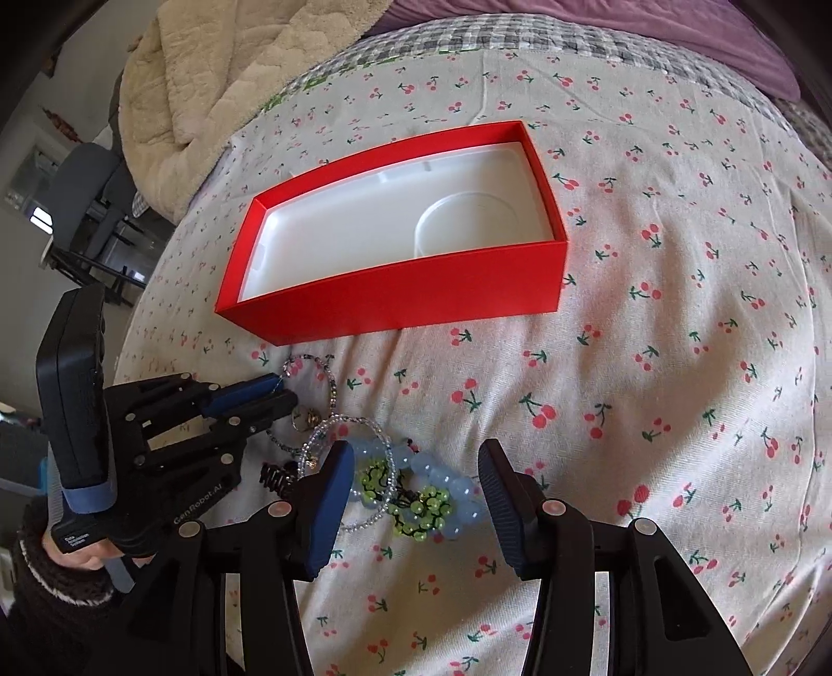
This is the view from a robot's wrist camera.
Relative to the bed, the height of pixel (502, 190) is 3.7 cm.
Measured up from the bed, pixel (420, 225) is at 3.4 cm.
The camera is 14.9 cm above the bed.
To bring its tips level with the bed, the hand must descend 2.2 cm.
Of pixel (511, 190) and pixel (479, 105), pixel (479, 105) is lower.
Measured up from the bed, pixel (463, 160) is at 3.9 cm.
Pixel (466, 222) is 3.4 cm above the bed.
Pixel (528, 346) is 0.0 cm above the bed.
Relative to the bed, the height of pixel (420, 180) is 3.7 cm.
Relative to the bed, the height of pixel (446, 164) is 3.9 cm.
